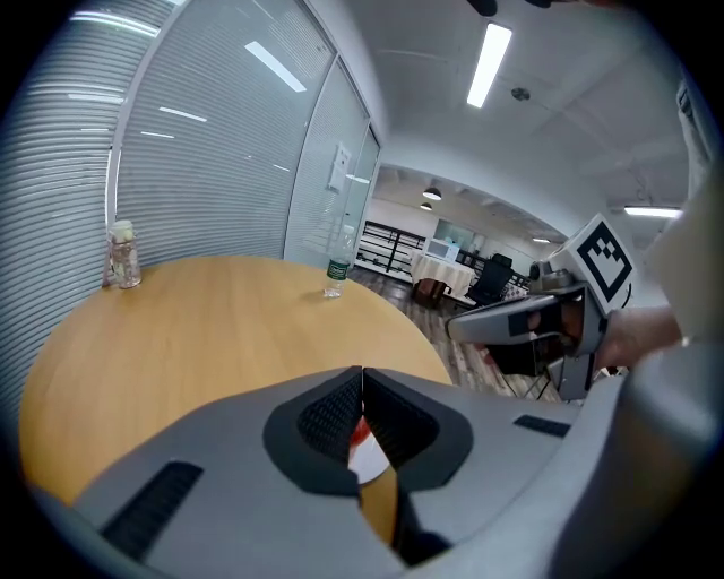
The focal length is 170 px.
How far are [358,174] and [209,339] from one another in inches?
94.80

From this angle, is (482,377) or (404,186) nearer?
(482,377)

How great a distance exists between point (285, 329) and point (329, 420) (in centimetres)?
32.0

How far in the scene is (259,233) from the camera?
38.06 inches

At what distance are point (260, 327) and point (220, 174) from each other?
79.2 centimetres

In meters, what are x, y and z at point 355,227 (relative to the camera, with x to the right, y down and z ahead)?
(-0.103, -1.006, 2.759)

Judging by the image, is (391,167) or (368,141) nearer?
(368,141)

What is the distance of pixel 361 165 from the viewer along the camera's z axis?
202.7 centimetres

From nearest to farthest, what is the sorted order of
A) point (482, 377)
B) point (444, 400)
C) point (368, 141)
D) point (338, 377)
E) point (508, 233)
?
point (444, 400)
point (338, 377)
point (482, 377)
point (368, 141)
point (508, 233)

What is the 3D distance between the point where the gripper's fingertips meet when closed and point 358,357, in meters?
0.241

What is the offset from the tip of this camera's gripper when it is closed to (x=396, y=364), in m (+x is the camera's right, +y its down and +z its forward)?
(0.065, 0.109, 0.228)

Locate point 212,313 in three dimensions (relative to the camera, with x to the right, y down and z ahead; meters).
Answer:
(-0.342, 0.059, 0.315)

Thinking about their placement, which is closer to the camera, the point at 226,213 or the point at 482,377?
the point at 226,213

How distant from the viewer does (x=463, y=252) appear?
9.631 feet

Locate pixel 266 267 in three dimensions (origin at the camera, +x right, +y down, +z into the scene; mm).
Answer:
(-376, -81, 620)

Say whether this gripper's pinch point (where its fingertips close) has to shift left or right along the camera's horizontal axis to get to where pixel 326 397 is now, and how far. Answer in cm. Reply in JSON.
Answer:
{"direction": "left", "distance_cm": 2.4}

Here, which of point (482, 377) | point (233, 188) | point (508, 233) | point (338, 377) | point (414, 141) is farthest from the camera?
point (508, 233)

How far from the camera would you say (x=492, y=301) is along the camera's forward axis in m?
2.301

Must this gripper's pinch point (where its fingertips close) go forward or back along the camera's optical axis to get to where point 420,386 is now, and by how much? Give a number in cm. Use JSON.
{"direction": "back", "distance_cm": 3.3}

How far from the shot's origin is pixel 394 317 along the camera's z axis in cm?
52.4

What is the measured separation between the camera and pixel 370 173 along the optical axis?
246.5 cm

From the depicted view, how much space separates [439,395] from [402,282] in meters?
3.389

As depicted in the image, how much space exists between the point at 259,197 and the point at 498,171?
3.644 meters

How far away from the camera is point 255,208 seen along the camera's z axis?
2.811 ft

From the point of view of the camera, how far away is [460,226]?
3.930 metres

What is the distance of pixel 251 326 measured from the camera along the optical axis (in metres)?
0.327

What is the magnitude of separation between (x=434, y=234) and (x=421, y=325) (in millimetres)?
3092
